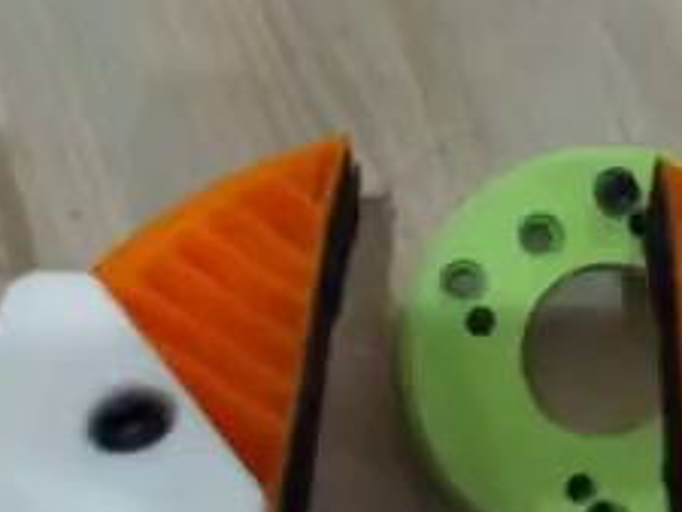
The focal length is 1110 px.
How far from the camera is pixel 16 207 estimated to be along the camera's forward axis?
0.257 meters

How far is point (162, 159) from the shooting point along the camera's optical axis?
0.256 m

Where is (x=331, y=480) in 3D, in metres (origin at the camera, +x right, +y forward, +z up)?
(-0.001, 0.246, -0.048)

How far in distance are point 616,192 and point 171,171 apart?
10.0 centimetres

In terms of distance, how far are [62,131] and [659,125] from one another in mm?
137

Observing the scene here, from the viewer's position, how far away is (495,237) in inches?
9.06

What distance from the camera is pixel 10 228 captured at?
0.841ft

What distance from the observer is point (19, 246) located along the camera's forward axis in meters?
0.256

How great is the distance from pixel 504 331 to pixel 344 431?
44 mm

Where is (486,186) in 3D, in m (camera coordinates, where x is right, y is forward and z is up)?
(0.031, 0.232, 0.015)

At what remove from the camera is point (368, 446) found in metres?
0.247

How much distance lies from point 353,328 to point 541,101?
0.221 feet

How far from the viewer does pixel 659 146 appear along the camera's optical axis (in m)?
0.249

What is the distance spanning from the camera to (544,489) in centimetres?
22.5

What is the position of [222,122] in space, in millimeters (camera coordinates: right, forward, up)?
(-27, 256, 31)

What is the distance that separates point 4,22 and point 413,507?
0.144 meters

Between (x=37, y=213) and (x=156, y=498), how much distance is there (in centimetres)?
13.2

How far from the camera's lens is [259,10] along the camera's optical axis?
25.8cm
